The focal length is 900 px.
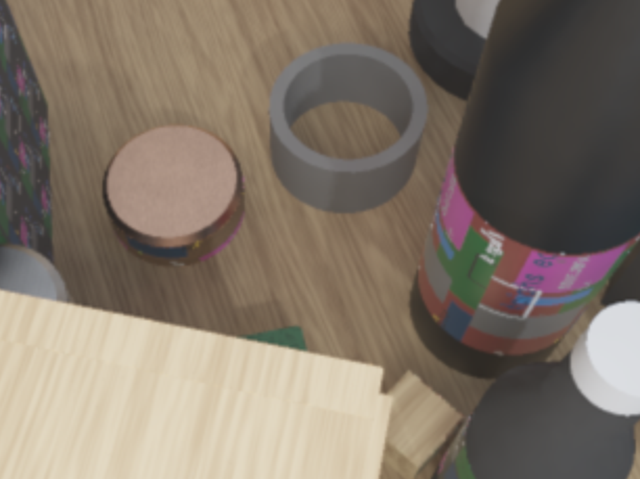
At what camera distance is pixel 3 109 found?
0.46m

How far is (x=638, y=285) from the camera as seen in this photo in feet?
1.65

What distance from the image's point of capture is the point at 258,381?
23.1 centimetres

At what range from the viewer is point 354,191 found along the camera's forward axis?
53.7 cm

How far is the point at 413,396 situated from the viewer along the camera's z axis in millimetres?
469

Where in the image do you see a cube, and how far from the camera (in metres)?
[417,425], 0.462 metres

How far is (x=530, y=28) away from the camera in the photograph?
31.0 centimetres

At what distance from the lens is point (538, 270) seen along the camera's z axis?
1.283ft
